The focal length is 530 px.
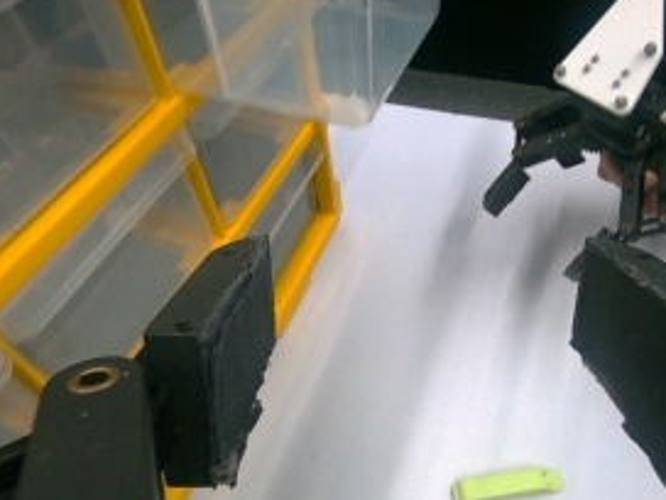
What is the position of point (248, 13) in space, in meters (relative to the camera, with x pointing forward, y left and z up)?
(0.203, 0.032, 0.090)

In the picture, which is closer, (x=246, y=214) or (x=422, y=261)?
(x=246, y=214)

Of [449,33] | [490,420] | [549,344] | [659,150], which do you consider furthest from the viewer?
[449,33]

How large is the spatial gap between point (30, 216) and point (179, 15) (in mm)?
101

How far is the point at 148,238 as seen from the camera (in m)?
0.269

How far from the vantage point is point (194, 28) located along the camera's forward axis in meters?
0.234

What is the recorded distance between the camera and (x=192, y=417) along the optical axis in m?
0.074

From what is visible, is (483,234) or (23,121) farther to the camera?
(483,234)

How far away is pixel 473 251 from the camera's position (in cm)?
45.0

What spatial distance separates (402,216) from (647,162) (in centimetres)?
21.3

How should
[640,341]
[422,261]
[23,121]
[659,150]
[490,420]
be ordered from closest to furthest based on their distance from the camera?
[640,341], [23,121], [659,150], [490,420], [422,261]

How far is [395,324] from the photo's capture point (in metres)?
0.411

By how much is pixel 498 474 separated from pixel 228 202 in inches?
9.43

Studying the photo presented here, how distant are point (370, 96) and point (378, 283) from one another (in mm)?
245

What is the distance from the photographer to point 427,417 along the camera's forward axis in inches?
14.24

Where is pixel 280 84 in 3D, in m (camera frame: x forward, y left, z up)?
(0.224, 0.021, 0.069)

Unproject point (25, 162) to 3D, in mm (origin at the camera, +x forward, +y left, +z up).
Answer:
(199, 109, 31)

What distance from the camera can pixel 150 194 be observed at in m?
0.246

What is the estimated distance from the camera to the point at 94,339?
0.252 metres

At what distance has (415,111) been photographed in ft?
1.914

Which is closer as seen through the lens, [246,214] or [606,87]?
[606,87]

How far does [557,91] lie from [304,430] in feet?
4.829

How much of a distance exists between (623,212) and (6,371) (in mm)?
329
